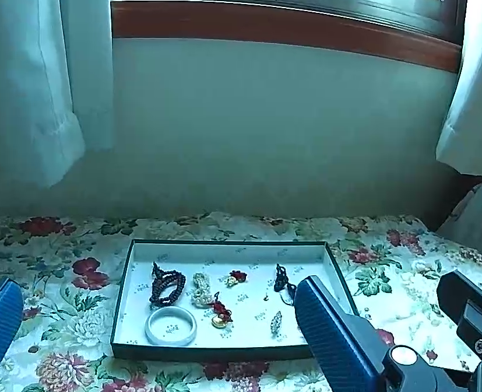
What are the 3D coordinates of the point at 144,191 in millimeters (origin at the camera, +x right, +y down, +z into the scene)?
(-202, -9, 737)

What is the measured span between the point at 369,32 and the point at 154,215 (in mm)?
606

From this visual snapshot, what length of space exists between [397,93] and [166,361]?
0.714 metres

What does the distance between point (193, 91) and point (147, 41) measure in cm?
13.0

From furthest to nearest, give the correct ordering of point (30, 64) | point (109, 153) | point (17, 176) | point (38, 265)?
point (109, 153) → point (38, 265) → point (17, 176) → point (30, 64)

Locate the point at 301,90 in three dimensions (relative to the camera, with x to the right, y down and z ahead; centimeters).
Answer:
(12.9, -20.9, 70.3)

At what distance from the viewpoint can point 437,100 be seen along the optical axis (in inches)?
30.75

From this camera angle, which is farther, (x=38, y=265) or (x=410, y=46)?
(x=410, y=46)

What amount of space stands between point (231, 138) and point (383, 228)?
392mm

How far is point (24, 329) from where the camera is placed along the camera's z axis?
0.402 metres

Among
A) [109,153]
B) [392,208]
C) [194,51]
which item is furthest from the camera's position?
[392,208]

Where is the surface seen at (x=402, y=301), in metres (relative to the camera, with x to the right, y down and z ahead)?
(0.280, 0.173, 0.544)

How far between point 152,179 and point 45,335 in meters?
0.403

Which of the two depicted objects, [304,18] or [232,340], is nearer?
[232,340]

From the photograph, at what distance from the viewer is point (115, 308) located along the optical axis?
0.429 m

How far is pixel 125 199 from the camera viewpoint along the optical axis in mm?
721

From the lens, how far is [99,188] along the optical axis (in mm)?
694

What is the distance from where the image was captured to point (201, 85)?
65.7cm

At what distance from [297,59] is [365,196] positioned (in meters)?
0.385

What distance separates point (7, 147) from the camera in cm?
42.6

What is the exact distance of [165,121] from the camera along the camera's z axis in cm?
67.6

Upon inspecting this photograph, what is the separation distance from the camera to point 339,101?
0.732m

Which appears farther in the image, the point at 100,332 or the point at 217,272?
the point at 217,272
